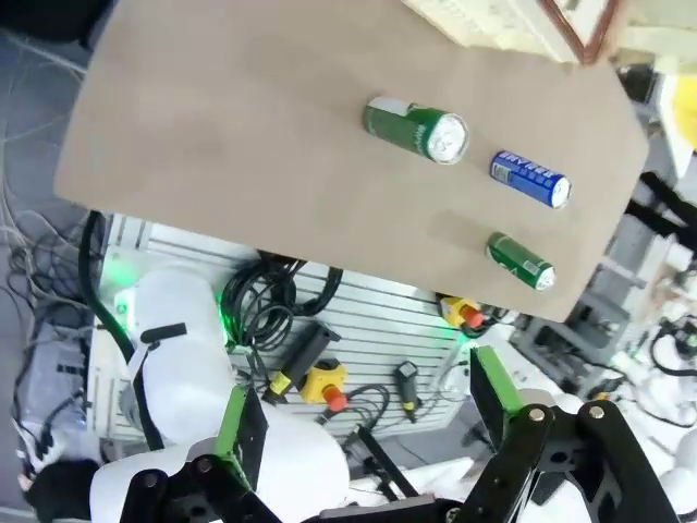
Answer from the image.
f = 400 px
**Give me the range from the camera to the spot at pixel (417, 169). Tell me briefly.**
The spot at pixel (417, 169) lies at roughly 53.1cm from the camera.

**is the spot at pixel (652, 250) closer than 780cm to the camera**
yep

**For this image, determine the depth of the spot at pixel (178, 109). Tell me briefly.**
The distance between the lens and the spot at pixel (178, 109) is 35.6cm.

